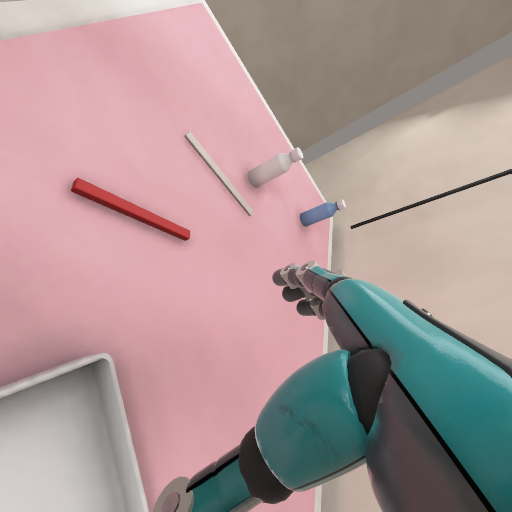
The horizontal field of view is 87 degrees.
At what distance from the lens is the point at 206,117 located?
1.855 ft

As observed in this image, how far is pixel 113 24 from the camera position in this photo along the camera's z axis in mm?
431

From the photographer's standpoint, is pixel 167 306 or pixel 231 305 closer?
pixel 167 306

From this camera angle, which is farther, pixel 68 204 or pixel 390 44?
pixel 390 44

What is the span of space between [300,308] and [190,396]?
0.901ft

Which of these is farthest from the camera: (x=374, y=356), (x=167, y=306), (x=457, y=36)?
(x=457, y=36)

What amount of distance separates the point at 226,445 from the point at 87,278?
0.284 m

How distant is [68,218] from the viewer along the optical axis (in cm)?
29.3

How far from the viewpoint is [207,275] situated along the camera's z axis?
0.435m

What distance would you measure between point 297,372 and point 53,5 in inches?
21.64

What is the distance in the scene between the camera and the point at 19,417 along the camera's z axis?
0.709 ft

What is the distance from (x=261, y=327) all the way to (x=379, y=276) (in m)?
0.503

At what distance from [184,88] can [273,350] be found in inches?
21.20

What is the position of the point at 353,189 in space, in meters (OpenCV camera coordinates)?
(0.451, -0.307, 1.253)

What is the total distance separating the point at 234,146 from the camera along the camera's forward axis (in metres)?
0.623

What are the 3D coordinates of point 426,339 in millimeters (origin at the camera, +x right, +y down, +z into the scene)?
(32, 16, 51)

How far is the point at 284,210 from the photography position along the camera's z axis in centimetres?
73.8

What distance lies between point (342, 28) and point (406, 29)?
1.723ft

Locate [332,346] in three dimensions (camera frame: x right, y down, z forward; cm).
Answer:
(21.8, 25.8, 77.3)

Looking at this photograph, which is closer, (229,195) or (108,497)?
(108,497)

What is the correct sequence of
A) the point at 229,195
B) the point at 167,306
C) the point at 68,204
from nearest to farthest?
the point at 68,204 → the point at 167,306 → the point at 229,195

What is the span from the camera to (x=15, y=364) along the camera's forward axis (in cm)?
22.7

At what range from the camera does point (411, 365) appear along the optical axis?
47 mm
